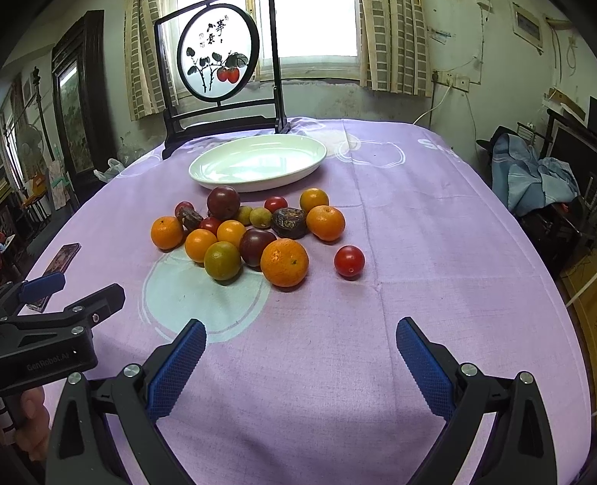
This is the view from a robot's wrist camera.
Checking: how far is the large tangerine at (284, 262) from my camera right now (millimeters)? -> Approximately 207 mm.
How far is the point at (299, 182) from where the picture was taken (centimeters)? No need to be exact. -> That's 38 cm.
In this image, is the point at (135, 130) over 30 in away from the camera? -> Yes.
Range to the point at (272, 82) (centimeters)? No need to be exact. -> 102 cm, roughly.
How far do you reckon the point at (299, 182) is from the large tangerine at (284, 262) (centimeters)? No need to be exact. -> Best guess: 21 cm.
